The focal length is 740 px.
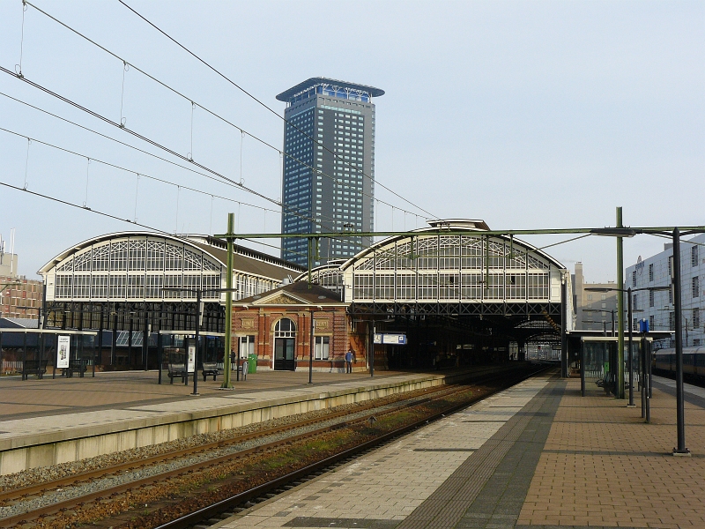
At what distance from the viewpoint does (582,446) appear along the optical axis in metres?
15.7

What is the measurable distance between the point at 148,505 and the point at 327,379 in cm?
3243

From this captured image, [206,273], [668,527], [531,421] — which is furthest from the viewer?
[206,273]

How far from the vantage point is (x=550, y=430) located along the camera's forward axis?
1873 centimetres

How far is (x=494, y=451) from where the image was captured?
1483 cm

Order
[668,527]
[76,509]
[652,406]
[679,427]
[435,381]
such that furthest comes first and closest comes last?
[435,381]
[652,406]
[679,427]
[76,509]
[668,527]

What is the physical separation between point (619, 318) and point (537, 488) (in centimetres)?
1918

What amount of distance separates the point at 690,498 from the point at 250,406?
1523cm

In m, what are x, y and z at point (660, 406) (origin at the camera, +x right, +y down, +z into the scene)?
(11.23, 5.16, 27.06)

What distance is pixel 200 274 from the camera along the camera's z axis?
204 ft

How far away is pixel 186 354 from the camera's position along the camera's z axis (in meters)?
32.0

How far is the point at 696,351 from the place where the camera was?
5284 centimetres

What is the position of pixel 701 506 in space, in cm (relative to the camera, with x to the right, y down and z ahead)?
(453, 314, 963)

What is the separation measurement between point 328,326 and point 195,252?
45.5 feet

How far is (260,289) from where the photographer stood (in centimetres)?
6994

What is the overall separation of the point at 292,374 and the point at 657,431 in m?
34.2

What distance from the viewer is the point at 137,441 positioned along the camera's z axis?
1717 centimetres

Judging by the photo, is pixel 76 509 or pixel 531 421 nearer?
pixel 76 509

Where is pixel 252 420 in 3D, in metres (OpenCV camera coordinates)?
(-3.16, 4.91, 23.44)

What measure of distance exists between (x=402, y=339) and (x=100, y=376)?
18.9 metres

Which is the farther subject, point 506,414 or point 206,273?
point 206,273

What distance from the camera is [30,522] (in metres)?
9.90
